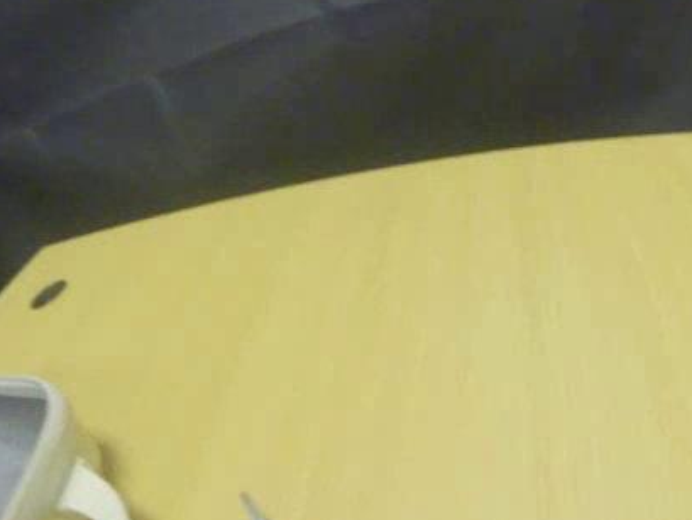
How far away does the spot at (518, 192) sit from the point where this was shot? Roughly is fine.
around 41 centimetres
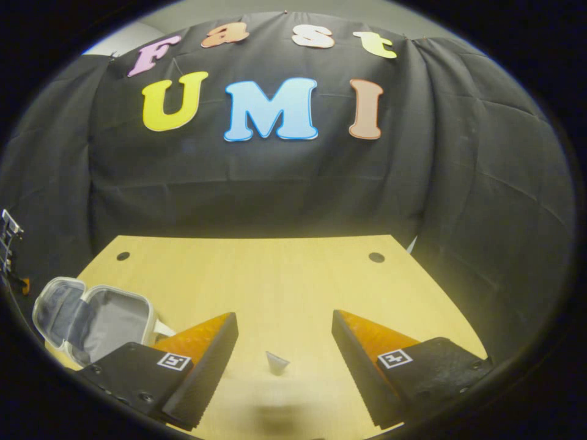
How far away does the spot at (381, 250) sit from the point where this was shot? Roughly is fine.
around 59 centimetres
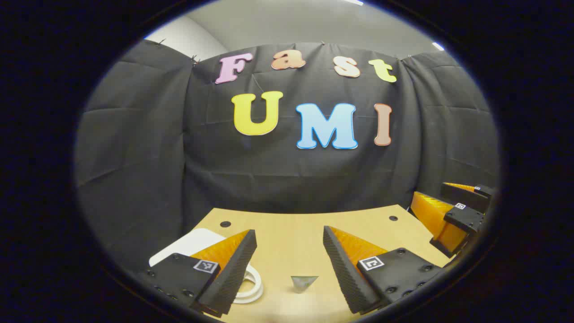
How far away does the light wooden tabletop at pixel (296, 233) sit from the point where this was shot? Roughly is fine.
around 63 centimetres
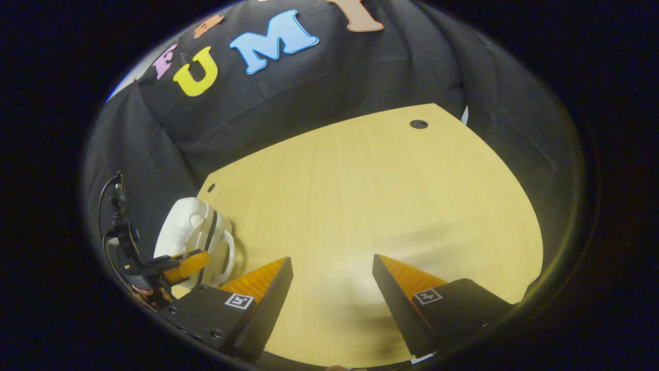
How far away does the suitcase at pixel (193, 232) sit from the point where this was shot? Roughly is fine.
around 22 centimetres
